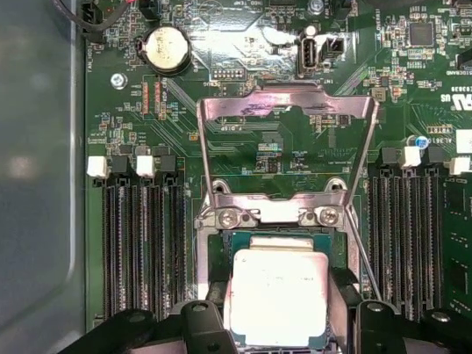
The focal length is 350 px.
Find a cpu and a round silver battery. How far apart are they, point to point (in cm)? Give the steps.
Cpu: pixel (275, 292), depth ≈ 15.2 cm
Round silver battery: pixel (167, 49), depth ≈ 16.1 cm
Offset in the image plane ≈ 12.0 cm
Depth offset = 16.1 − 15.2 = 0.9 cm
Straight-line distance = √(offset in the image plane² + depth offset²) = √(12.0² + 0.9²) = 12.0 cm
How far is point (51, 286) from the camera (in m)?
0.139
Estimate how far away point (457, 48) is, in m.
0.171
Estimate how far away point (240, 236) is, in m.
0.157
